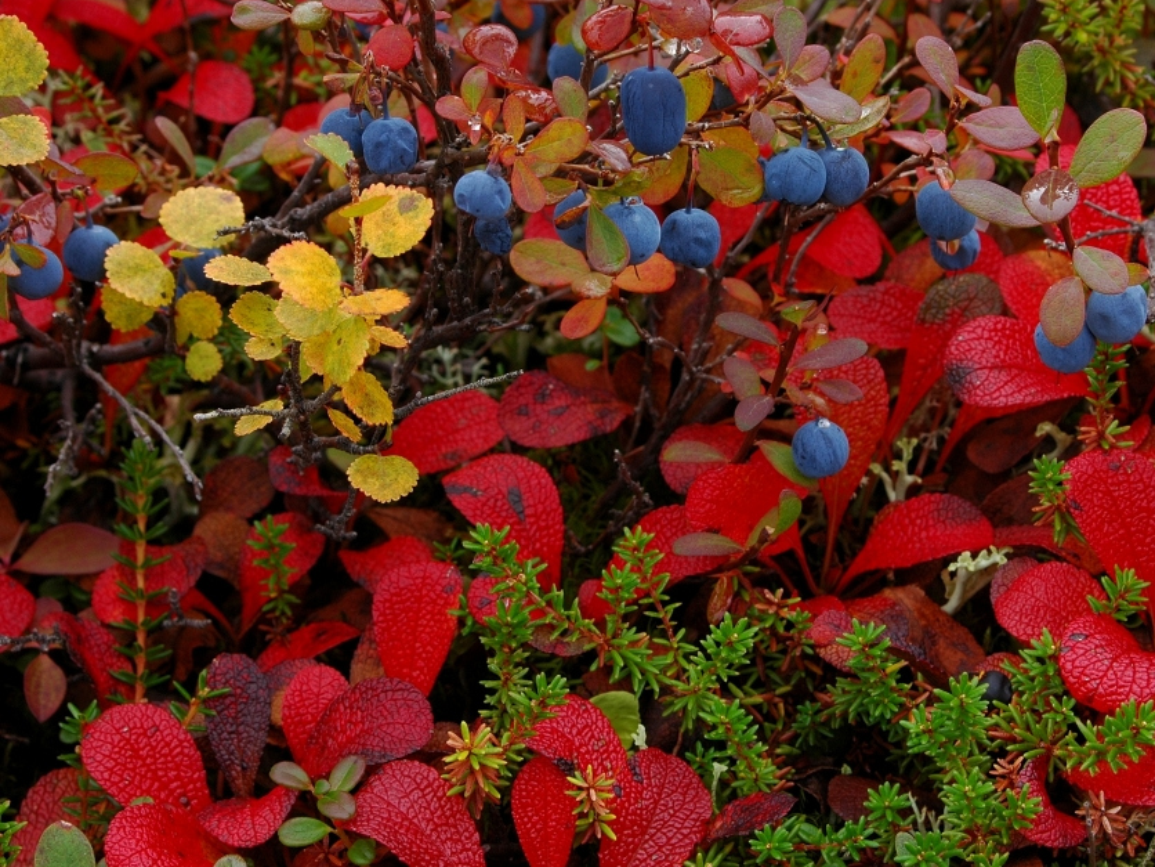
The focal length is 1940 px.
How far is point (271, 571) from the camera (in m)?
0.292
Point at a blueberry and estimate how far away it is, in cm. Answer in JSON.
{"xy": [654, 109], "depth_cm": 23.7}
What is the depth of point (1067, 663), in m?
0.258
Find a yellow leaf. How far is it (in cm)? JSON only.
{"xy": [202, 216], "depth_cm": 27.3}
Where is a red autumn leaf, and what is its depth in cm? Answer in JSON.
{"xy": [1128, 520], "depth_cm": 27.2}
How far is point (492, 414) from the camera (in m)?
0.302
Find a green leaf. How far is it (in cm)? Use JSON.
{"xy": [1041, 86], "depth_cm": 25.7}
